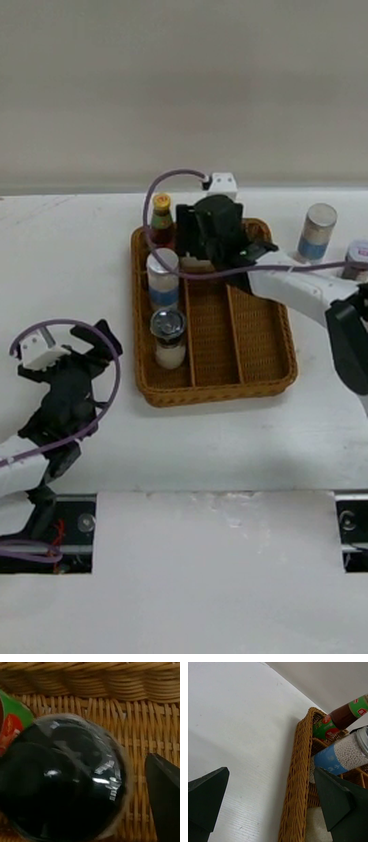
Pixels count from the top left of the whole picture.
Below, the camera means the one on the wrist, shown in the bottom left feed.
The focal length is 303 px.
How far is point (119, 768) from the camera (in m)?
0.13
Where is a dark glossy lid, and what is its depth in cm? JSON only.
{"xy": [59, 778], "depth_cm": 9.6}
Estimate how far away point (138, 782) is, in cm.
22.6
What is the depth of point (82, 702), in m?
0.24
